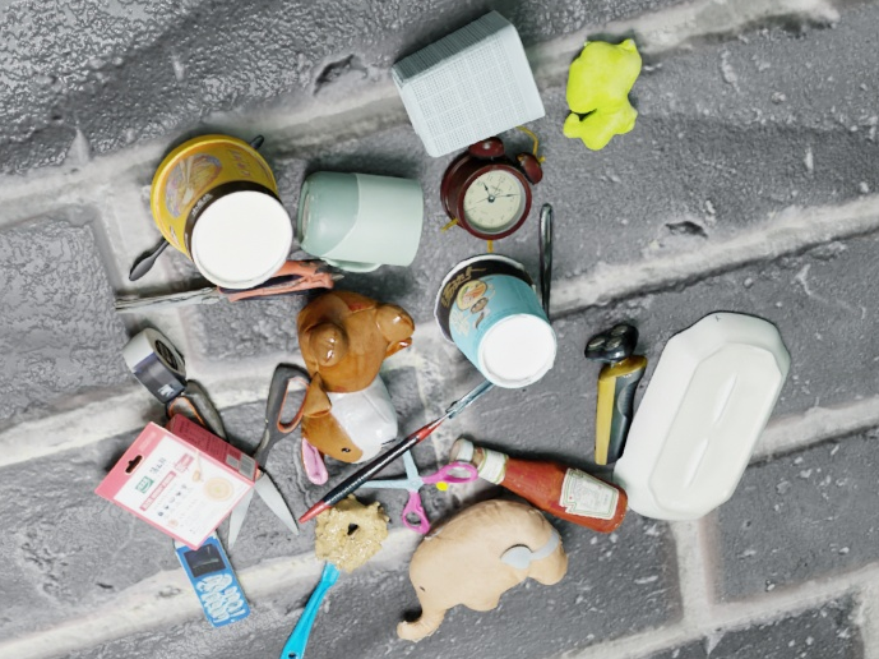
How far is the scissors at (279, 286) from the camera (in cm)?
112.6
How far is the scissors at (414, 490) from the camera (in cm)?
128.1
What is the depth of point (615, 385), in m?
1.242
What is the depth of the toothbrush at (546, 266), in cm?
121.6
